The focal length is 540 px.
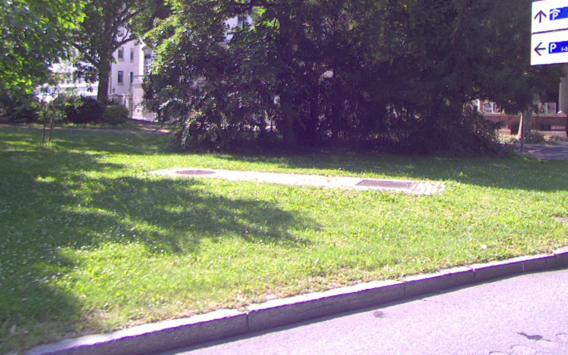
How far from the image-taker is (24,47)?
924 cm

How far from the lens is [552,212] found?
8.61 m

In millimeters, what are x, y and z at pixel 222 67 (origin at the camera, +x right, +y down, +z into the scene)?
(-2248, -3856, 19276)

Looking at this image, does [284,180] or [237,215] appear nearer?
[237,215]

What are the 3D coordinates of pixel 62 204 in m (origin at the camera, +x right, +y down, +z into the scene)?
(-2.82, 0.33, 6.83)

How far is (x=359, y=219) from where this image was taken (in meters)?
6.88

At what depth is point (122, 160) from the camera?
1267 cm

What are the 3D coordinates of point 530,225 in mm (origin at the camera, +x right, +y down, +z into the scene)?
(3278, 594, 7349)

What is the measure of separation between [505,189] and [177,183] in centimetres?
620

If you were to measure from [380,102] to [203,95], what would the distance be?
26.3 ft

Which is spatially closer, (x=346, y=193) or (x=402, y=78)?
(x=346, y=193)

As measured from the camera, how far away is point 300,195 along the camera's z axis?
332 inches

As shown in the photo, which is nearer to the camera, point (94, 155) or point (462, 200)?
point (462, 200)

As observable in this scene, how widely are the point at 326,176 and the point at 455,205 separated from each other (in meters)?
3.14

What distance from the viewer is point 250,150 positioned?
668 inches

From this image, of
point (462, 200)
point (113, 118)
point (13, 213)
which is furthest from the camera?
point (113, 118)

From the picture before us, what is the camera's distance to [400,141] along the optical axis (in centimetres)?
2015

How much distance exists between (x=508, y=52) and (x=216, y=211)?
1527 centimetres

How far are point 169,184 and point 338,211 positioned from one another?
3.09 meters

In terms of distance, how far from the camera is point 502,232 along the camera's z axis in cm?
687

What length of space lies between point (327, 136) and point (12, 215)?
1858 centimetres

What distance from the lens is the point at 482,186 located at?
1051 cm

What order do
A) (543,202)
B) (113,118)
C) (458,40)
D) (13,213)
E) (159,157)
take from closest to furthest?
(13,213) < (543,202) < (159,157) < (458,40) < (113,118)
